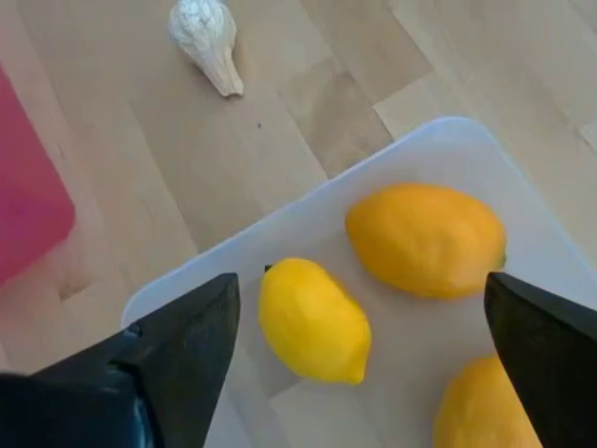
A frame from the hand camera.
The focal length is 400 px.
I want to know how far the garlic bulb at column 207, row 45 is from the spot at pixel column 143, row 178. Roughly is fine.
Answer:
10 centimetres
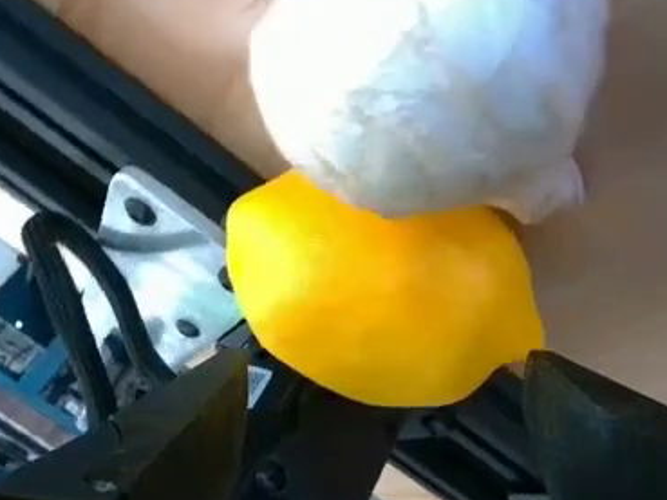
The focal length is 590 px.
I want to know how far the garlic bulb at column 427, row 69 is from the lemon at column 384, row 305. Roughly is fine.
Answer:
5 centimetres
